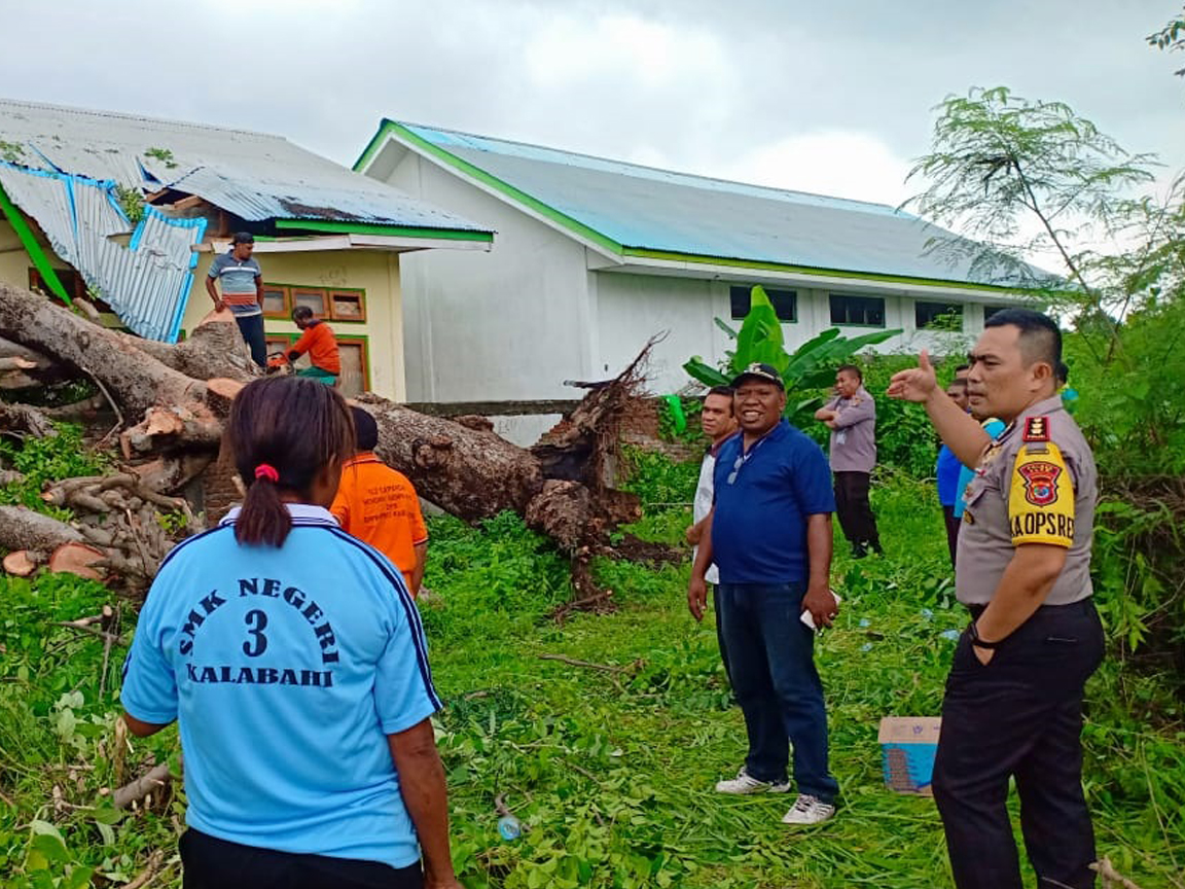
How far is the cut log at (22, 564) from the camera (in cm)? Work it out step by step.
Opposite edges: (0, 563), (39, 563)
Real span ≈ 29.1 cm
Apparent span = 39 − 0 = 39 px
Focal length ≈ 1090 px
Depth = focal length × real span ÷ apparent span = 1090 × 29.1 ÷ 39 = 813.3 cm
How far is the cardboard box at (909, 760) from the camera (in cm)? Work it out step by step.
Opposite edges: (909, 717), (909, 794)
Real span ≈ 33.0 cm
Apparent span = 794 − 717 = 77 px
Depth = focal length × real span ÷ apparent span = 1090 × 33.0 ÷ 77 = 467.1 cm
